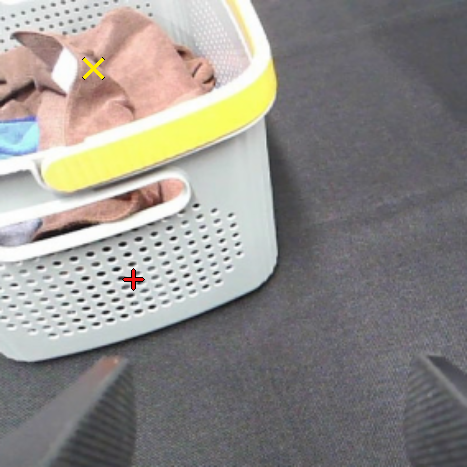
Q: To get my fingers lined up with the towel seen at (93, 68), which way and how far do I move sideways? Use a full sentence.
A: Relative to the jaws, the side-to-side position of the towel seen at (93, 68) is 143 mm to the left.
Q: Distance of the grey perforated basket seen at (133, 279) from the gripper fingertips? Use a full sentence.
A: The gap between the jaw tips and the grey perforated basket seen at (133, 279) is about 276 mm.
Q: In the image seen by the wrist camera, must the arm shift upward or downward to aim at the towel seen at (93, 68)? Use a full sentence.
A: Judging by the wrist camera, the tool tip reaches alignment with the towel seen at (93, 68) by moving up.
